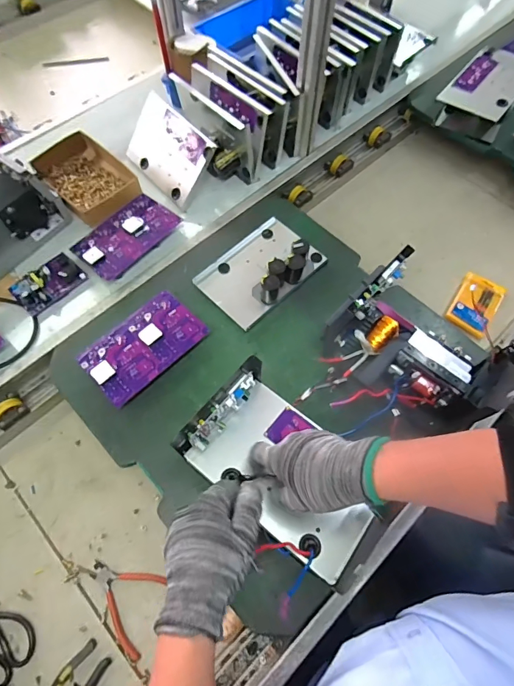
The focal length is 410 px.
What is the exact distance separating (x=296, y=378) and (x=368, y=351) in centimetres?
13.2

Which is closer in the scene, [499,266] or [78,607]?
[78,607]

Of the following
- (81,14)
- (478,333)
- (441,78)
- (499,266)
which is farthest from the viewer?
(81,14)

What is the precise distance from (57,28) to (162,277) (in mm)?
1133

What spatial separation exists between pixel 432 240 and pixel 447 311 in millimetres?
192

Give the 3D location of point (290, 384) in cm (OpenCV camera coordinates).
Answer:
(6.0, 7.3, 72.1)

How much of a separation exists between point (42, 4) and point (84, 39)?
14.2 centimetres

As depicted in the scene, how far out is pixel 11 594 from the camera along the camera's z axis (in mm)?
628

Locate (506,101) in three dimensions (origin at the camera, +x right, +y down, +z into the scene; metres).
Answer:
(0.574, -0.554, 0.931)

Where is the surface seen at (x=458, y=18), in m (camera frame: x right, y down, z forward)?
(0.793, -1.278, 1.598)

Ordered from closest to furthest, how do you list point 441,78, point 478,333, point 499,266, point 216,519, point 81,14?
point 216,519 < point 478,333 < point 499,266 < point 441,78 < point 81,14

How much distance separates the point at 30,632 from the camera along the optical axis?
0.606 m

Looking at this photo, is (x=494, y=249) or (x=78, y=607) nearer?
(x=78, y=607)

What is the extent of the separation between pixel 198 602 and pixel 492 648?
21.7 cm

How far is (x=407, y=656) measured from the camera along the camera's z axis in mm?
306

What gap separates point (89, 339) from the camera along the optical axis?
72.4 cm

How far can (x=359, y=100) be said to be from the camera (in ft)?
3.352

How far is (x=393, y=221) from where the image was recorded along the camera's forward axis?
3.115 ft

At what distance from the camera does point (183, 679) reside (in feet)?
1.017

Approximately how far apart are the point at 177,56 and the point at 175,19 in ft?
0.530

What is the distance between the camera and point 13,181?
78.8 centimetres

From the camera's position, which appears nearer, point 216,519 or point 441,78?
point 216,519

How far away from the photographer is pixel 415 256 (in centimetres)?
91.6
